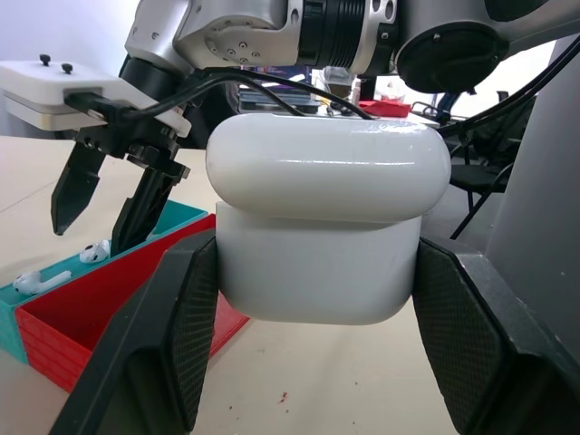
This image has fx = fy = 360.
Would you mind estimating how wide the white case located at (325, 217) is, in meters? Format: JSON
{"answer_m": 0.049}
